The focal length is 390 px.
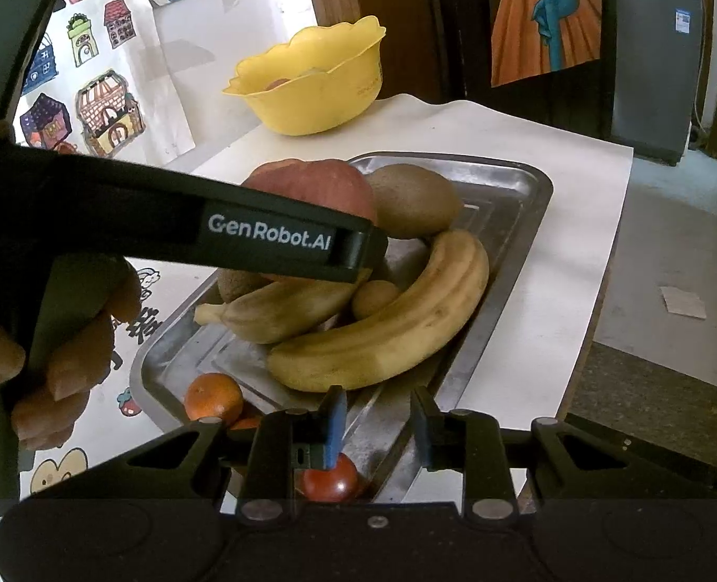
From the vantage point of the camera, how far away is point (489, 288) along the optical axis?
0.692ft

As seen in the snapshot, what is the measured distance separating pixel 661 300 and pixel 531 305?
1013 millimetres

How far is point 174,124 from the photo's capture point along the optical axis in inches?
17.44

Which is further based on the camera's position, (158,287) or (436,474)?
(158,287)

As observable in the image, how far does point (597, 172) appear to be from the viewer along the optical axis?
308 mm

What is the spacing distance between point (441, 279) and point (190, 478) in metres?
0.161

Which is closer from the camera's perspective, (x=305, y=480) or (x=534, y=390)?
(x=305, y=480)

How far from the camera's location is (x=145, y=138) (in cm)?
41.6

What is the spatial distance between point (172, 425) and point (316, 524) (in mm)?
181

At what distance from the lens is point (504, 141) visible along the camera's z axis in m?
0.372

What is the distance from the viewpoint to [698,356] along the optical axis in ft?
2.395

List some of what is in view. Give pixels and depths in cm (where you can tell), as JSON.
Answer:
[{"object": "tomato", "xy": [331, 483], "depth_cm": 15.4}, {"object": "kiwi", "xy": [415, 197], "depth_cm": 22.4}, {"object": "apple", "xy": [321, 184], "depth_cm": 16.1}, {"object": "small brown fruit", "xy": [374, 297], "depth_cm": 21.5}, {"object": "tray", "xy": [521, 203]}]

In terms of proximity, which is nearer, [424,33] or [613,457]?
[613,457]

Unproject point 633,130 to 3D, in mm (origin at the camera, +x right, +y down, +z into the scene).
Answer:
(1195, -722, 1314)

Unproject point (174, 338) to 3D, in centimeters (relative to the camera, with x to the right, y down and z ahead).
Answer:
(-13.1, 3.3, 25.7)

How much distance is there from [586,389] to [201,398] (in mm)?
859

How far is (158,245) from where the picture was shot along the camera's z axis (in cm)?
7.9

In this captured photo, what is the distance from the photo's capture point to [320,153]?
426 mm
